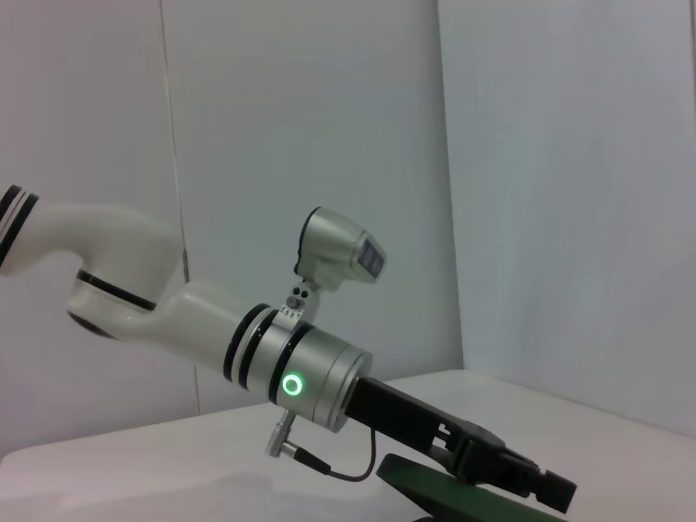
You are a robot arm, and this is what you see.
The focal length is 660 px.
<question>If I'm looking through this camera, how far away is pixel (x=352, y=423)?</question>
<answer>Around 70.9 centimeters.</answer>
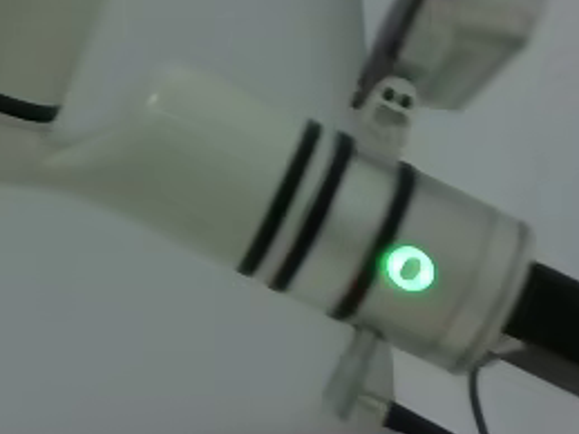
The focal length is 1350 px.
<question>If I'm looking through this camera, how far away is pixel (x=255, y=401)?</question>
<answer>Around 91.6 centimeters.</answer>
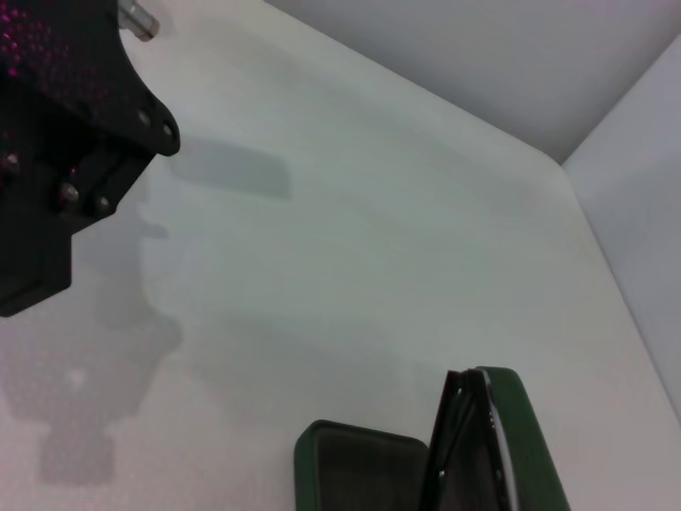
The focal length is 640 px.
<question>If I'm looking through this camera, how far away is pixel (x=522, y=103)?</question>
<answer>Around 74.8 centimeters.</answer>
